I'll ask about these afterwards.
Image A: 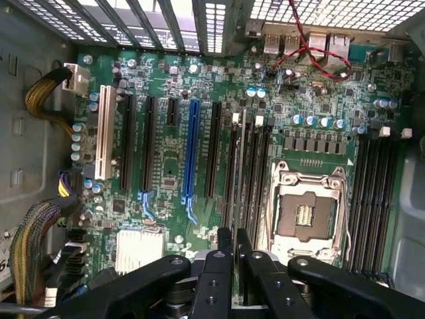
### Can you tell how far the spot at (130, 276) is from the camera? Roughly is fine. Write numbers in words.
Nine centimetres.

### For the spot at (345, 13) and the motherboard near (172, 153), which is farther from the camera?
The motherboard near (172, 153).

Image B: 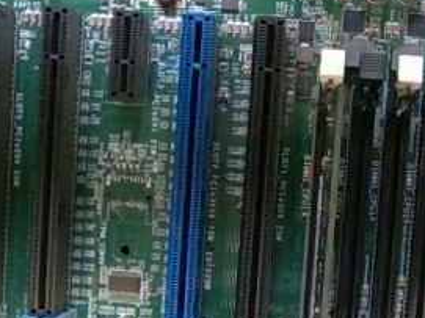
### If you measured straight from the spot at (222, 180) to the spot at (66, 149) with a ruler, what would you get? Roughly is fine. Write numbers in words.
Five centimetres.

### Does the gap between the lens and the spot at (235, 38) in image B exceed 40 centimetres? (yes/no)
No.

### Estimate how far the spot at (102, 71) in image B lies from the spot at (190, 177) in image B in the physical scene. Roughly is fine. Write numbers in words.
Four centimetres.

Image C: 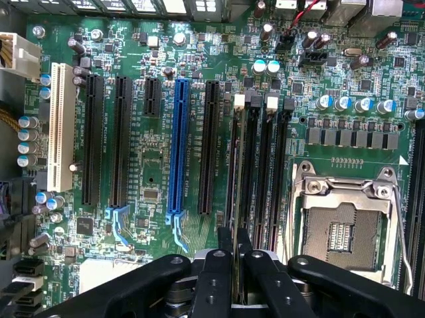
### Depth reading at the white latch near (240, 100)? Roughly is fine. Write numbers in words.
Sixteen centimetres.

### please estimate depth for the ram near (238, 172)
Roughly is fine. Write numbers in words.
Eighteen centimetres.

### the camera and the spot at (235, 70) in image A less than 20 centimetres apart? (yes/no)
No.

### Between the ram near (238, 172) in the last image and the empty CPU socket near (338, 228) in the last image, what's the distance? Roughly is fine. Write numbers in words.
Eight centimetres.

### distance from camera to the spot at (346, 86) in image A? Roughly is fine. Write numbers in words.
Twenty-five centimetres.

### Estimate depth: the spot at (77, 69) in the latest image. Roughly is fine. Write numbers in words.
Seventeen centimetres.

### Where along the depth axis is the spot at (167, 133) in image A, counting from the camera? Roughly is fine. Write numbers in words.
Twenty-five centimetres.

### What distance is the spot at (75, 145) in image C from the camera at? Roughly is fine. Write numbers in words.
Nineteen centimetres.

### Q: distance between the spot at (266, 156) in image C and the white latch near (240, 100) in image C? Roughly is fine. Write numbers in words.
Four centimetres.

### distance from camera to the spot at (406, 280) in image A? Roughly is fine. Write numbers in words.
Twenty-four centimetres.

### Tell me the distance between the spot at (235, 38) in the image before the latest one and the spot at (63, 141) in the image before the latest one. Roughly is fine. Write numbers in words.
Six centimetres.

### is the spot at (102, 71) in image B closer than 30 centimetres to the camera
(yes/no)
Yes.

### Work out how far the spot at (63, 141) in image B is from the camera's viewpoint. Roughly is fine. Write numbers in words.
Nineteen centimetres.

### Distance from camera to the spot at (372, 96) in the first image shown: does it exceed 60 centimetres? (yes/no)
No.

